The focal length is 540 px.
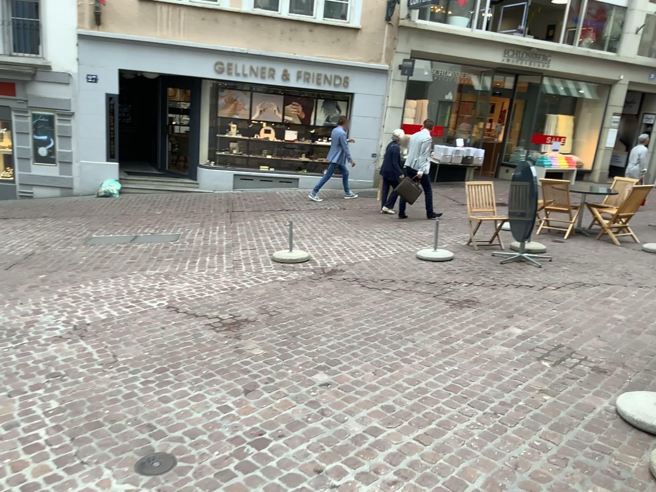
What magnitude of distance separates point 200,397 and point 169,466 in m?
0.68

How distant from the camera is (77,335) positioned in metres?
4.16

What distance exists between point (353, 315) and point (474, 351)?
1.12 metres

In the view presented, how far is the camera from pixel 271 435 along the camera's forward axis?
276 centimetres

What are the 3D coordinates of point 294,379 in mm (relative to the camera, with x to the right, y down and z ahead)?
(-176, 833, 3408)

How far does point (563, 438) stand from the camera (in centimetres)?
278

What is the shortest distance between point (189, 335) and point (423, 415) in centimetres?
198

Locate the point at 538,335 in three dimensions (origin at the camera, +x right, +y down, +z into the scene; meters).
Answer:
(1.68, 0.70, 4.23)

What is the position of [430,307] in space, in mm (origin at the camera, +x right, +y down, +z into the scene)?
(969, 550, 4887)

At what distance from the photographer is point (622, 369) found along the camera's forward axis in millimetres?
3654

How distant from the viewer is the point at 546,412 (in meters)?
3.03

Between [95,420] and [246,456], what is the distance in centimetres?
91

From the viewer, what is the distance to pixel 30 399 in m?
3.09

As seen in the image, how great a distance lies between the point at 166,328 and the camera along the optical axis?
434 cm

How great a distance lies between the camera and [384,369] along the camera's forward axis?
357 cm

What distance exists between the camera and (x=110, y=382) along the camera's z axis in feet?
11.0

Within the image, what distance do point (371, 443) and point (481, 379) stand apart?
42.3 inches
